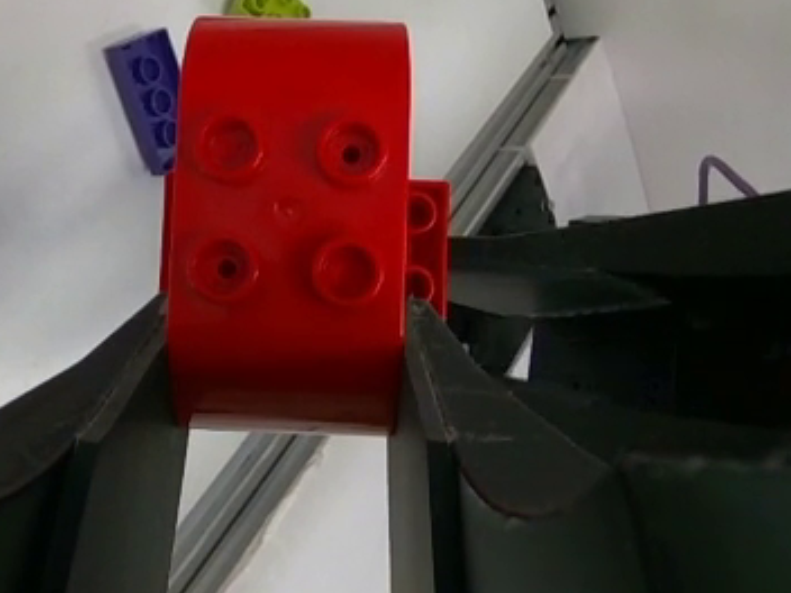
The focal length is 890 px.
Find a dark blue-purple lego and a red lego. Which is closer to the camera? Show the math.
Dark blue-purple lego: at (144, 59), depth ~ 40.8 cm
Red lego: at (284, 277), depth ~ 12.1 cm
Comparison: 12.1 < 40.8
Closer to the camera: red lego
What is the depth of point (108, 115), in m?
0.41
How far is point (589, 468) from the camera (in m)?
0.08
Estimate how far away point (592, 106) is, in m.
0.80
